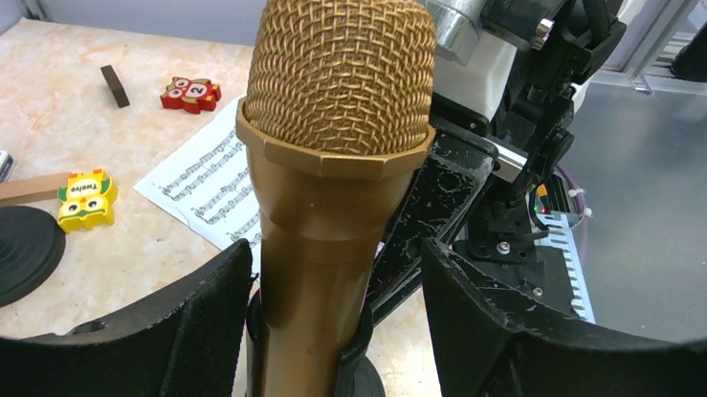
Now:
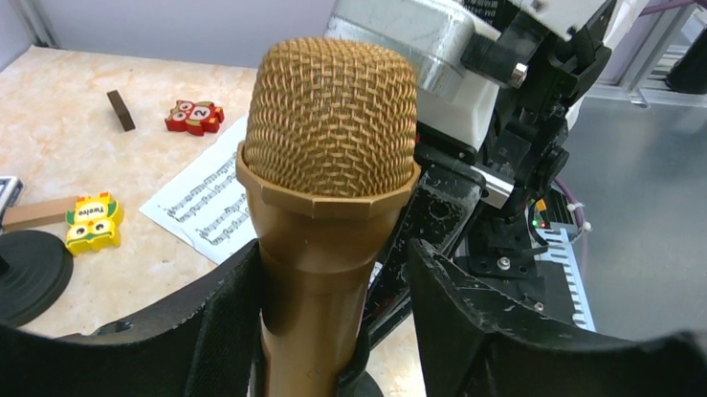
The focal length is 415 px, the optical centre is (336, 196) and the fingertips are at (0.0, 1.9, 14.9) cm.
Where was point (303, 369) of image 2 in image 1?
[304, 344]
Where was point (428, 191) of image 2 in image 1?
[437, 162]
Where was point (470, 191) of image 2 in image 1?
[482, 162]
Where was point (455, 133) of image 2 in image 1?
[467, 102]
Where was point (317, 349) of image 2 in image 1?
[319, 323]
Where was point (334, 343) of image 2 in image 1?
[337, 319]
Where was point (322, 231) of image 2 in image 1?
[329, 193]
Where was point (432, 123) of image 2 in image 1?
[443, 91]
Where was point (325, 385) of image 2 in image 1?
[326, 362]
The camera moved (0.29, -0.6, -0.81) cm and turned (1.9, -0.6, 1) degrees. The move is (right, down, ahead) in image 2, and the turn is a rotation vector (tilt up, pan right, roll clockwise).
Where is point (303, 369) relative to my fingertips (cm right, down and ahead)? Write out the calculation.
In image 1: (304, 344)
Lens distortion: small
With the camera's turn undone = (304, 344) rotated by (-1.9, 0.6, -1) degrees = (311, 360)
Parallax in y = 360 - 369 = -9 px, too small to triangulate
Estimated depth ≈ 13.3 cm
Right of the camera = (x - centre x) × depth / focal length = (303 - 336) × 13.3 / 415 = -1.1 cm
Down from the camera = (y - centre y) × depth / focal length = (369 - 196) × 13.3 / 415 = 5.5 cm
Offset = (right, down, depth) - fingertips = (-1.1, 5.5, 13.3) - (0.0, 1.9, 14.9) = (-1.1, 3.6, -1.6) cm
Would the fingertips close on that exact spot? maybe
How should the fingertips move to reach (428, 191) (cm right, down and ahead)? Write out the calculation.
In image 1: (437, 162)
Lens distortion: small
With the camera's turn undone = (437, 162) rotated by (-1.9, 0.6, -1) degrees = (441, 174)
Parallax in y = 174 - 191 = -17 px
Pixels from centre = 174 - 196 = -22 px
Depth = (focal length × move down - pixels from centre × move ahead) / parallax = (415 × (-0.6) - (-22) × (-0.81)) / (-17) = (-249 - 17.82) / (-17) = -266.82 / (-17) = 15.7 cm
Right of the camera = (x - centre x) × depth / focal length = (428 - 336) × 15.7 / 415 = 3.5 cm
Down from the camera = (y - centre y) × depth / focal length = (191 - 196) × 15.7 / 415 = -0.2 cm
Offset = (right, down, depth) - fingertips = (3.5, -0.2, 15.7) - (0.0, 1.9, 14.9) = (3.5, -2.1, 0.8) cm
Would the fingertips close on that exact spot? no
